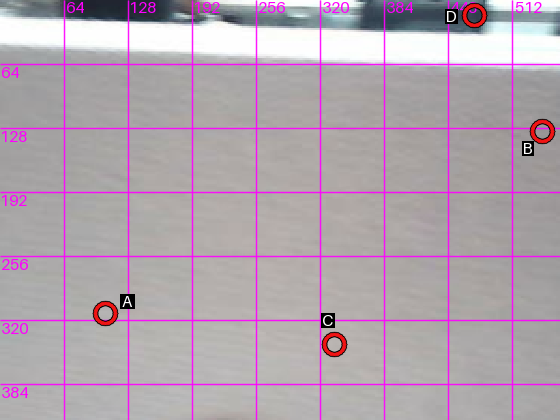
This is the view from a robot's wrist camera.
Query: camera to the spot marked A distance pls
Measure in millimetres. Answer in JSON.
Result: {"answer_mm": 134}
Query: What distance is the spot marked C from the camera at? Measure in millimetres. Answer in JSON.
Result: {"answer_mm": 126}
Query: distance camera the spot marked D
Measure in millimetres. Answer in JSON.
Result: {"answer_mm": 2242}
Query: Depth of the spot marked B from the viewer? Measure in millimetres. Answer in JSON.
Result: {"answer_mm": 103}
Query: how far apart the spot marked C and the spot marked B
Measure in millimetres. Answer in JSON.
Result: {"answer_mm": 52}
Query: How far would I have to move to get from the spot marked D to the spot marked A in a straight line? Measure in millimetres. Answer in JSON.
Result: {"answer_mm": 2300}
